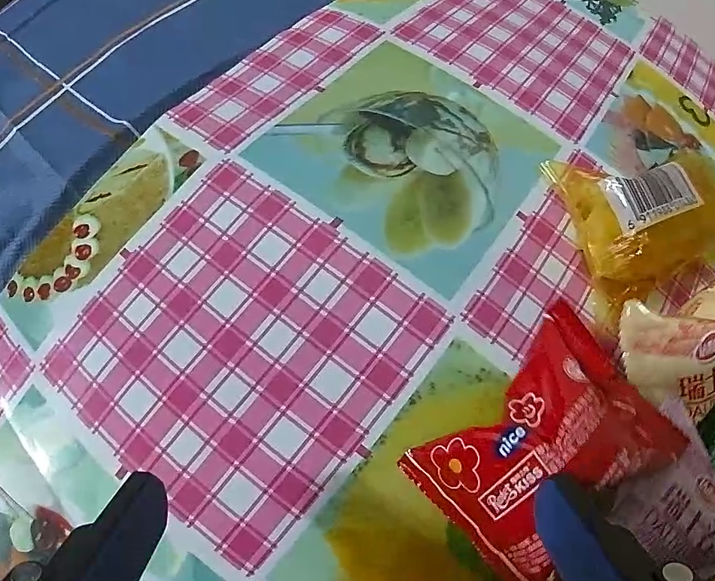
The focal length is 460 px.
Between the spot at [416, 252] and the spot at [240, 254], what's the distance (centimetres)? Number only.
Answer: 7.1
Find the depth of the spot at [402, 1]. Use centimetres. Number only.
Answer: 25.1
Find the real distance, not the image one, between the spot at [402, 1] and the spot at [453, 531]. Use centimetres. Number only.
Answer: 29.0
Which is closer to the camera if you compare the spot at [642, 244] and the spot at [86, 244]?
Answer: spot at [642, 244]
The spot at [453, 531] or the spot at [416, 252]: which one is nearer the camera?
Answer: spot at [453, 531]
